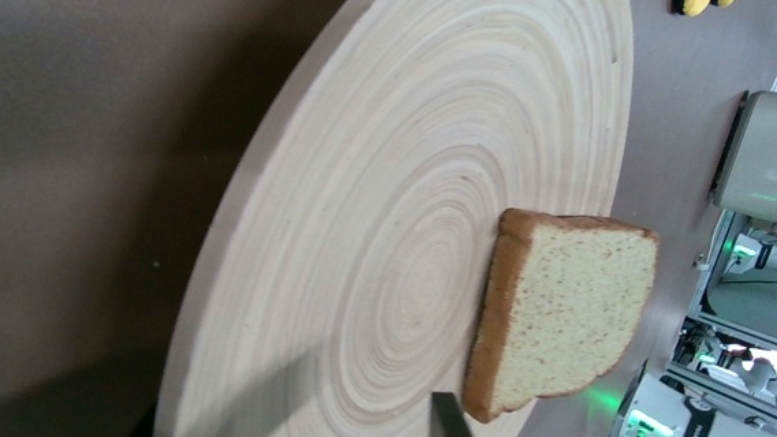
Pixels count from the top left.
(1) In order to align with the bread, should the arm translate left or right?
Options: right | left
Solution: right
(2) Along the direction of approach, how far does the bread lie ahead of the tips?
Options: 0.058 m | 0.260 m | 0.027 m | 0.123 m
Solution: 0.123 m
